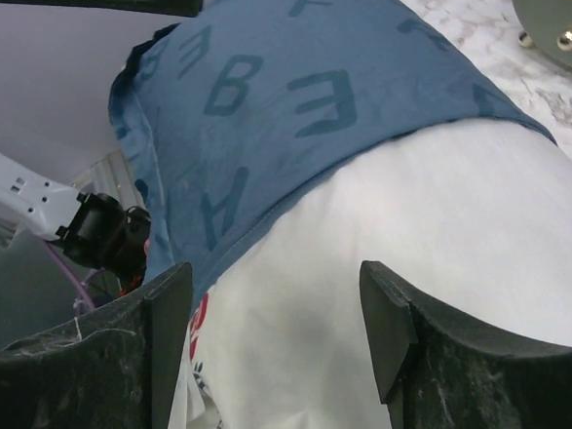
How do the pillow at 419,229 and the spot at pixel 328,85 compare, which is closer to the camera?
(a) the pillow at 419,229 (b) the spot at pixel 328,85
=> a
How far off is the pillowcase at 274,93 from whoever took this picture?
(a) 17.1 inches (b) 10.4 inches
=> b
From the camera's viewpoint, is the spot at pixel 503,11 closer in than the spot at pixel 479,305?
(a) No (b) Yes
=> a
